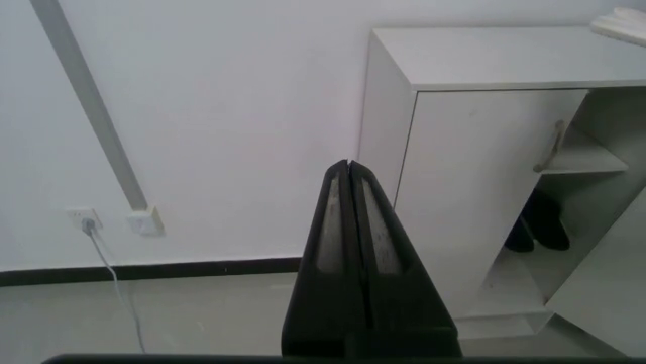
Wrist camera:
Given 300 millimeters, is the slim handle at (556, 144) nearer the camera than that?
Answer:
no
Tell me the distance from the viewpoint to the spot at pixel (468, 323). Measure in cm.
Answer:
approximately 102.8 centimeters
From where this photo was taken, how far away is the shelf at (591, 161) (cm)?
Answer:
approximately 71.1 centimeters
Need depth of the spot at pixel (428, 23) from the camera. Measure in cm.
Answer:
approximately 68.1 centimeters
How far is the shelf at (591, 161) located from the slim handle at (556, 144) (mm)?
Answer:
approximately 278 millimeters
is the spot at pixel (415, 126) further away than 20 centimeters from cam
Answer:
yes
